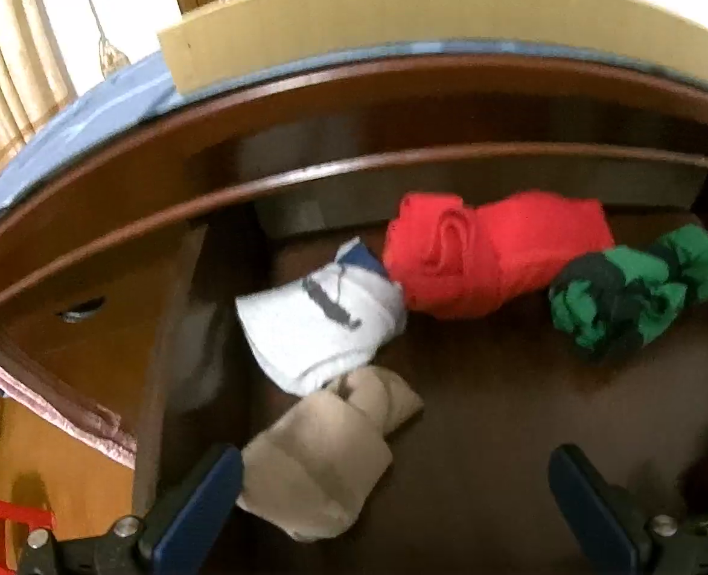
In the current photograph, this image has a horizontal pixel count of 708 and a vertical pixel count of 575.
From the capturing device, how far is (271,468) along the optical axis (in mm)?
132

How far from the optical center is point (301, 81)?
0.11 metres

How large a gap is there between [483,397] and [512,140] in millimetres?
128

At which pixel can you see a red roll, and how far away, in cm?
(495,256), 17.4 cm

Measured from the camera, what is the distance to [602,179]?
214 mm

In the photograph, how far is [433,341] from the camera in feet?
0.66

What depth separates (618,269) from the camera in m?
0.16

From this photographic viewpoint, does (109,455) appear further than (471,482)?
Yes

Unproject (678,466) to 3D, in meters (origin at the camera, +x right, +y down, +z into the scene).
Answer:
(0.177, 0.092, 0.125)

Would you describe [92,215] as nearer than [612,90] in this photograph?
No

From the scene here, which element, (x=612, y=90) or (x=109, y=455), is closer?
(x=612, y=90)

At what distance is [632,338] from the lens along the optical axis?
15.5 cm

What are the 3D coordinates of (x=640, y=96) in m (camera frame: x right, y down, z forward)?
(0.117, -0.089, 0.108)

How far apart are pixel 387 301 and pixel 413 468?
0.09 metres

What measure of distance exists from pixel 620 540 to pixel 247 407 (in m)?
0.18

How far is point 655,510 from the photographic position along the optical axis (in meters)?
0.12

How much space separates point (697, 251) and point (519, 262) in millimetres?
132

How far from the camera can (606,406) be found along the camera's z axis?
158 mm

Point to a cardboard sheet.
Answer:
(465, 20)
